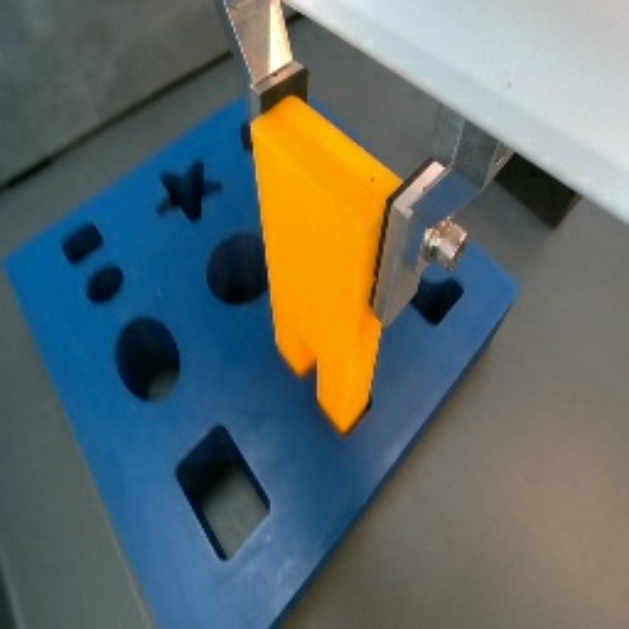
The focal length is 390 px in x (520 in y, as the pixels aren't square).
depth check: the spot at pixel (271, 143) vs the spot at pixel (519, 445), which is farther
The more distant is the spot at pixel (519, 445).

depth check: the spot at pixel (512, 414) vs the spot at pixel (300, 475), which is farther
The more distant is the spot at pixel (512, 414).

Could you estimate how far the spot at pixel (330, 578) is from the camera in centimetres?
20.9 centimeters, roughly.

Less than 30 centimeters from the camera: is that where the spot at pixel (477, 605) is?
yes

